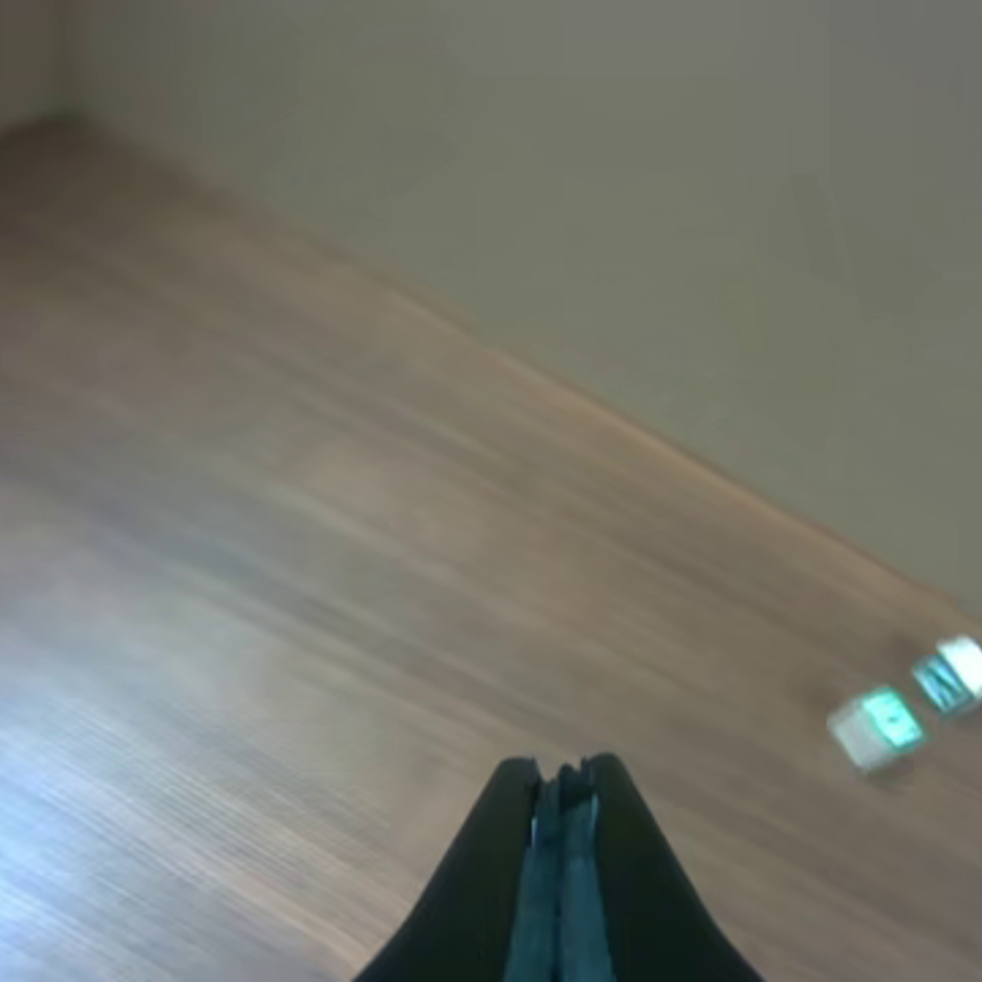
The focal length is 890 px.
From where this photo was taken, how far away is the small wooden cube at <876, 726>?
approximately 47.8 cm
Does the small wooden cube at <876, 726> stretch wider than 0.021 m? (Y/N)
Y
